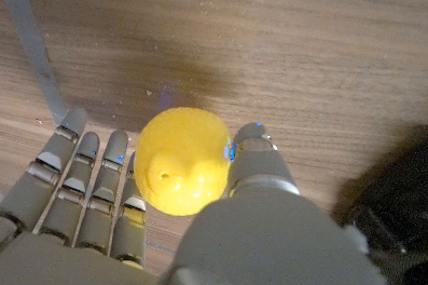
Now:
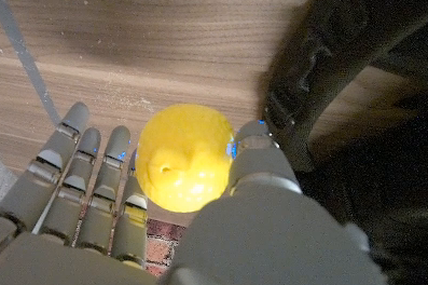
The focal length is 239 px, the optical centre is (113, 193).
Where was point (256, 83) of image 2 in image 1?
[338, 188]
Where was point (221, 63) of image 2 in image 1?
[299, 164]
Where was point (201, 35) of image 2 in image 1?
[281, 136]
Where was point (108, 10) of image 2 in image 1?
[172, 102]
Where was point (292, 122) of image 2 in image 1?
[401, 250]
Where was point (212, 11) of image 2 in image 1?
[304, 117]
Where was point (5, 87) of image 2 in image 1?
[37, 152]
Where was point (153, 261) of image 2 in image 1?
out of view
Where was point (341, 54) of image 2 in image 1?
out of view
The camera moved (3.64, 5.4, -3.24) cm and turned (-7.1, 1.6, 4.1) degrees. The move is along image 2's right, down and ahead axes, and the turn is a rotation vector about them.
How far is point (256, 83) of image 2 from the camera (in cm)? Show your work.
Match in image 1: (338, 188)
Lens distortion: small, but non-square pixels can throw off triangulation
Depth ≈ 22.1 cm
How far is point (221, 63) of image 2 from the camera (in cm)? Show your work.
Match in image 1: (299, 164)
Lens distortion: small, but non-square pixels can throw off triangulation
Depth ≈ 21.2 cm
